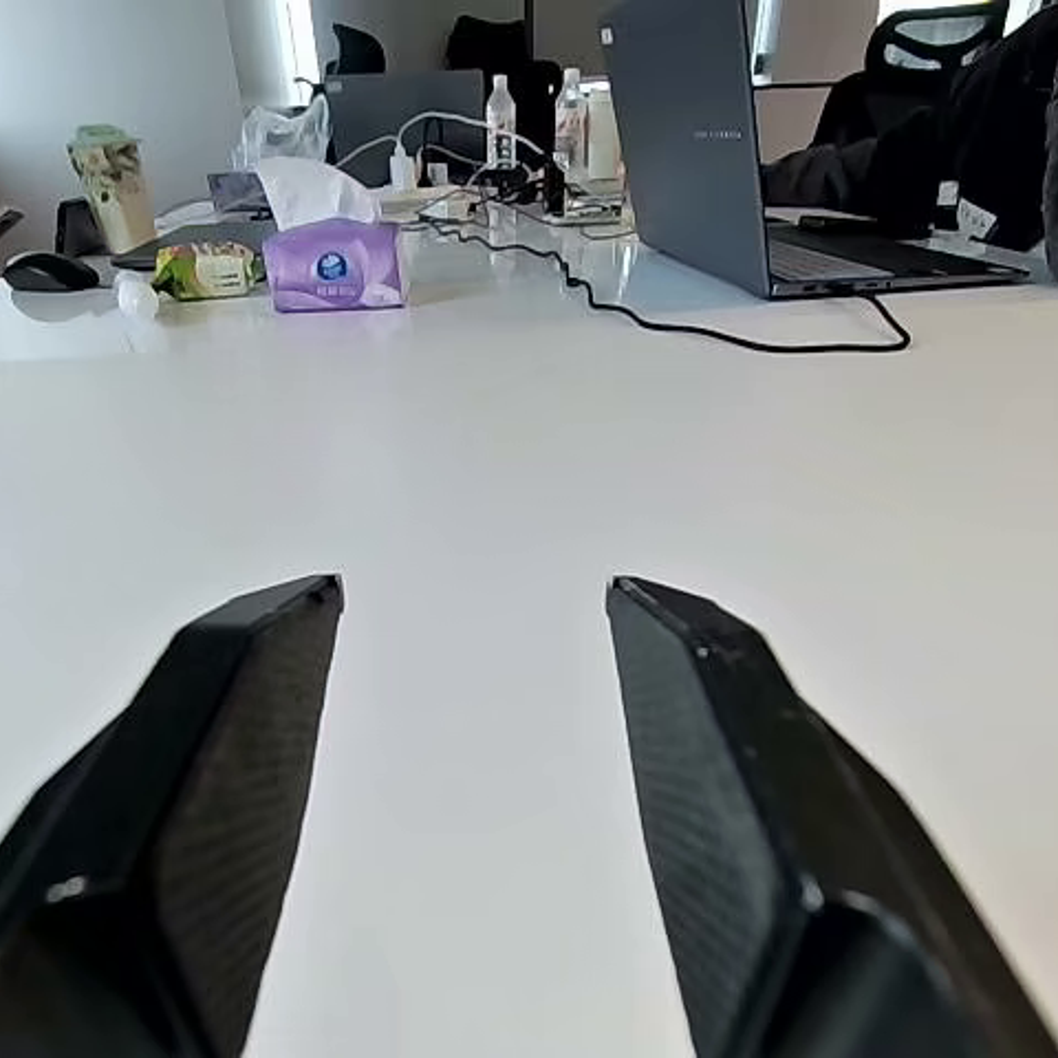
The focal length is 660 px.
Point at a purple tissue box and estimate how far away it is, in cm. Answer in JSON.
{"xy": [329, 265], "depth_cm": 58.6}
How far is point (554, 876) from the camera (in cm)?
15.6
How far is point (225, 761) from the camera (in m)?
0.063
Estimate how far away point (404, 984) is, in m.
0.138
